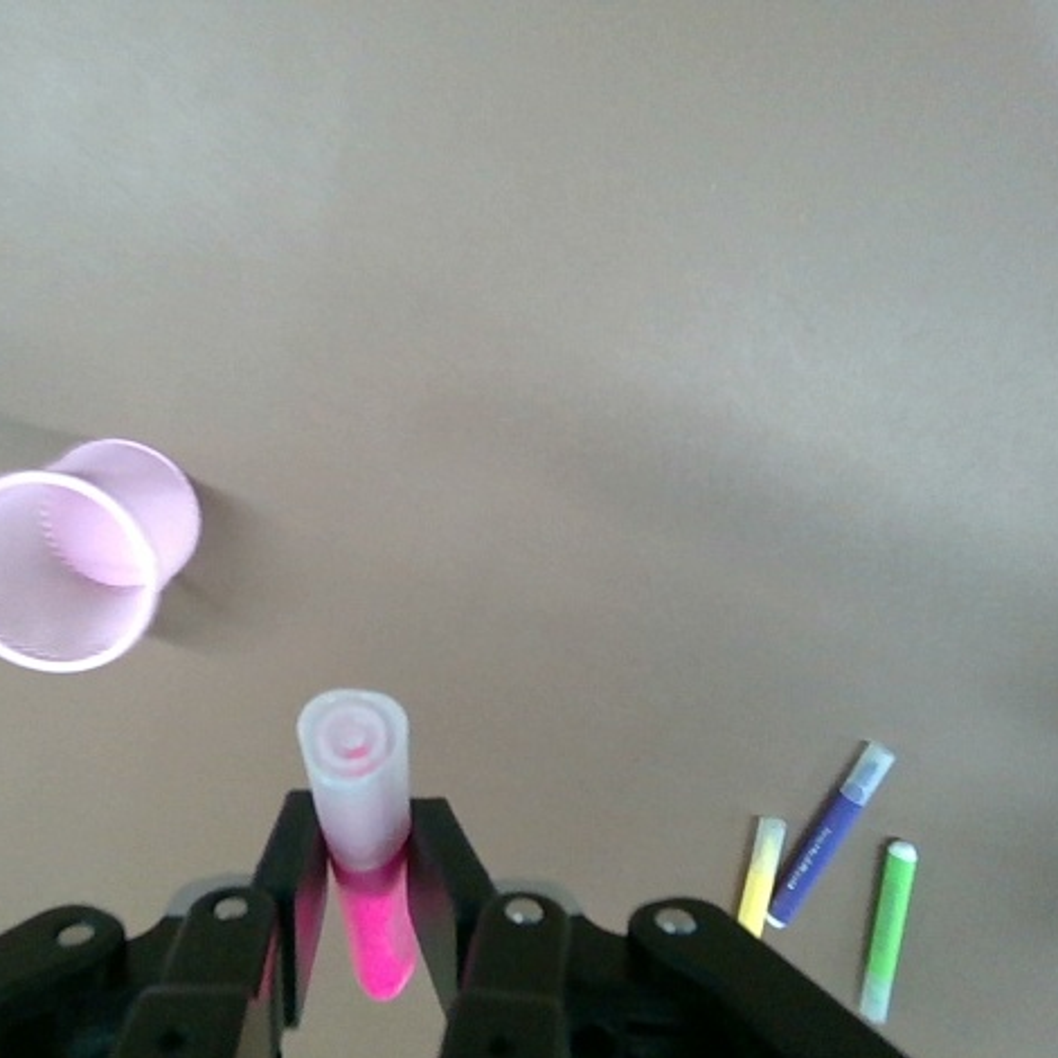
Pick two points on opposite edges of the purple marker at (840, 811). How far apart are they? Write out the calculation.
True span ≈ 13.1 cm
Opposite edges: (770, 921), (883, 745)
Span in the image = √((883 − 770)² + (921 − 745)²) = 209 px
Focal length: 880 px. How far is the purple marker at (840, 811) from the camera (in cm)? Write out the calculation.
Depth = focal length × true span / span in the image = 880 × 13.1 / 209 = 55.2 cm
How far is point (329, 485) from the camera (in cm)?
46.1
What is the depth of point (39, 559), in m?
0.445
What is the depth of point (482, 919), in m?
0.116
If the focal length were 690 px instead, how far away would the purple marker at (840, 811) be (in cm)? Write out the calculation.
Depth = focal length × true span / span in the image = 690 × 13.1 / 209 = 43.2 cm
